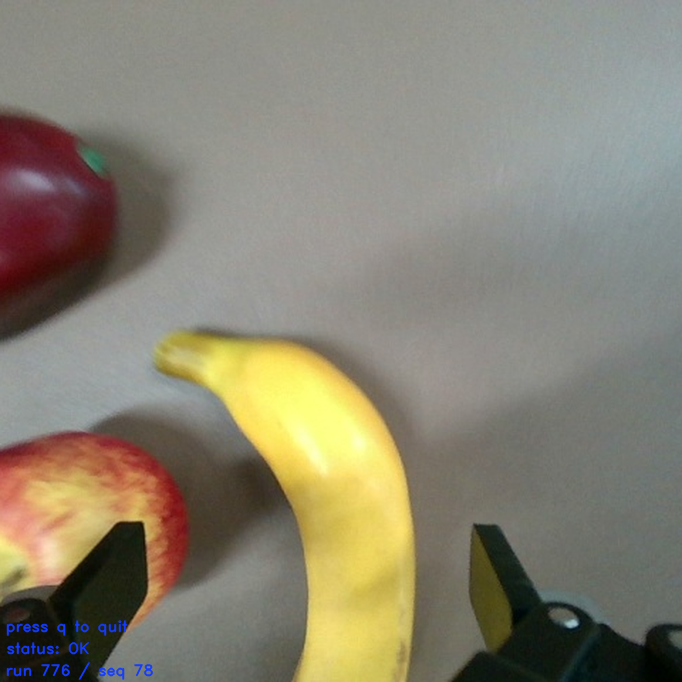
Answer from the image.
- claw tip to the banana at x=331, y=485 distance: 22 millimeters.
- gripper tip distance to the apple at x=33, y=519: 76 millimeters.
